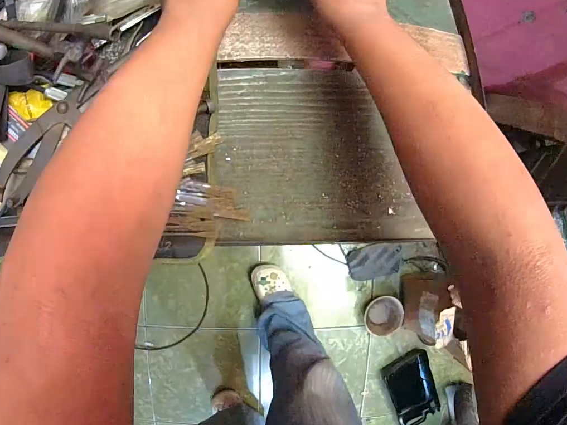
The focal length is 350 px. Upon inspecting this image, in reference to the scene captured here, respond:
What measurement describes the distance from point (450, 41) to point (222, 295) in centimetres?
98.8

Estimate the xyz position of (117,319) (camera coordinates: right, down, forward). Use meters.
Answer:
(-0.089, 0.058, 0.164)

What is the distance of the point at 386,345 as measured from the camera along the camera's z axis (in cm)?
116.2

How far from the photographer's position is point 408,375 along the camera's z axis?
113.8 centimetres

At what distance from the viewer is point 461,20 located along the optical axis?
401 mm

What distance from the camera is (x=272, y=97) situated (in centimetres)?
38.0

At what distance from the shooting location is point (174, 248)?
33.3cm

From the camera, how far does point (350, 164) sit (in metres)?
0.388

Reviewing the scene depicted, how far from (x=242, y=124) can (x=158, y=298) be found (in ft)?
2.932

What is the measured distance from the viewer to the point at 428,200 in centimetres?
24.3

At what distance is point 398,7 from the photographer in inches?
15.54

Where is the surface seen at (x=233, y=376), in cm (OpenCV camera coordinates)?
(-17.2, 58.6, 112.0)

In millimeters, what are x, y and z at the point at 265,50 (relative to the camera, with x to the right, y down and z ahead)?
(-19, -194, 378)

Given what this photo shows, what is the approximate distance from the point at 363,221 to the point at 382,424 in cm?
117.7

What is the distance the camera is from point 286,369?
0.751 m

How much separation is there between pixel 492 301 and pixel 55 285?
0.248 m
